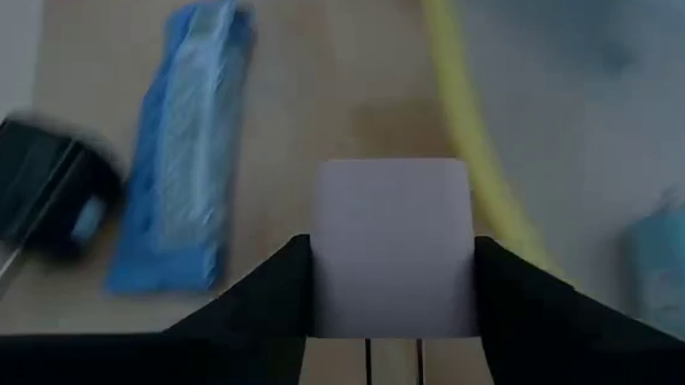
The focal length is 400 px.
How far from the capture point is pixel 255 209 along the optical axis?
0.513ft

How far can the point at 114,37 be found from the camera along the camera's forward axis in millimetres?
180

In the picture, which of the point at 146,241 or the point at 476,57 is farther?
the point at 476,57

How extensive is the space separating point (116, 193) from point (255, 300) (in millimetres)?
103

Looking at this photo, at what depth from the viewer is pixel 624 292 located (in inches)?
6.34

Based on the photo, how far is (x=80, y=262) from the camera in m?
0.141

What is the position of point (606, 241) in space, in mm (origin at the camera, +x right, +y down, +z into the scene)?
(114, 21, 169)

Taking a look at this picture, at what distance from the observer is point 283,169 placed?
0.540 ft

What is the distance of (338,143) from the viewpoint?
173 mm

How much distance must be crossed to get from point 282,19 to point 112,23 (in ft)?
0.254

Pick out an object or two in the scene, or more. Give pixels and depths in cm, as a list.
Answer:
- blue packet [181,149]: 14.3 cm
- pale square block [392,246]: 9.0 cm

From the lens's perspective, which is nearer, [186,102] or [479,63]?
[186,102]

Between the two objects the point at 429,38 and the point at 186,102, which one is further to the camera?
the point at 429,38

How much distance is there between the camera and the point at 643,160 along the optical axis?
18.9 centimetres

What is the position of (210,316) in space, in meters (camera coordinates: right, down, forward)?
(-0.021, 0.020, 0.064)

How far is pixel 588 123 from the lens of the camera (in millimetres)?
194

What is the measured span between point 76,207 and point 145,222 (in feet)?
0.068

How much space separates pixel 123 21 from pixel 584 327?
0.690 feet
